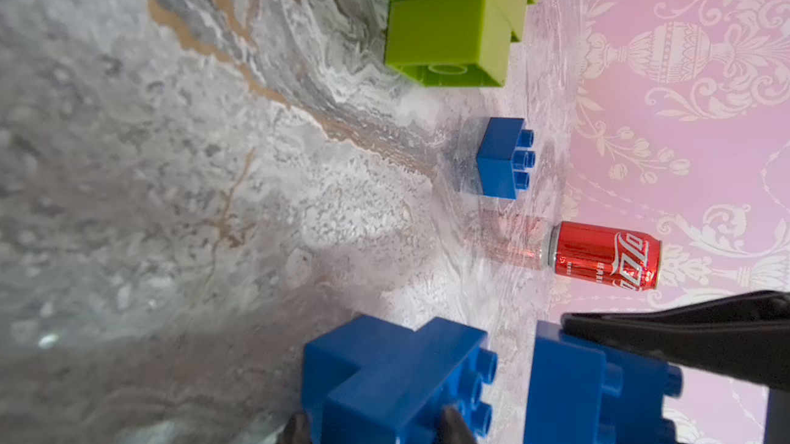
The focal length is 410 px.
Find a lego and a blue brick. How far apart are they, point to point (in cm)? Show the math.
Lego: pixel (504, 160), depth: about 22.1 cm
Blue brick: pixel (598, 392), depth: about 12.0 cm
Gap in the image plane: about 7.1 cm
Depth gap = 22.1 - 12.0 = 10.1 cm
Straight-line distance = sqrt(gap in the image plane^2 + depth gap^2) = sqrt(7.1^2 + 10.1^2) = 12.3 cm
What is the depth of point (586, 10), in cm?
58.5
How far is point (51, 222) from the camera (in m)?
0.06
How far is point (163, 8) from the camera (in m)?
0.07
